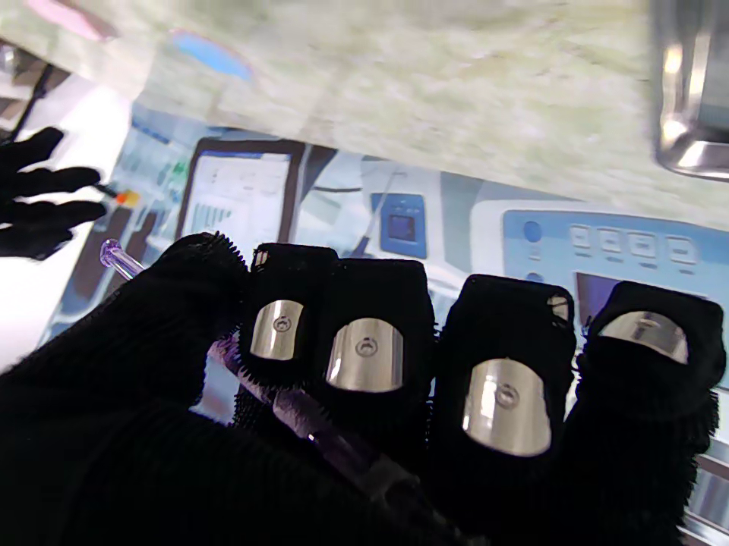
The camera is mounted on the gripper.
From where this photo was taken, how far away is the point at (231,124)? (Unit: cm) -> Roughly 80.1 cm.
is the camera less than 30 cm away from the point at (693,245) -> No.
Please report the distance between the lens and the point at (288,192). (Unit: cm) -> Roughly 79.7 cm.
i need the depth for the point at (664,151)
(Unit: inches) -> Roughly 10.3 in.
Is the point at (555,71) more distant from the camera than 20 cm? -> Yes.
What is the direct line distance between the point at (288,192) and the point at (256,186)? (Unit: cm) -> Roughly 9.6 cm.
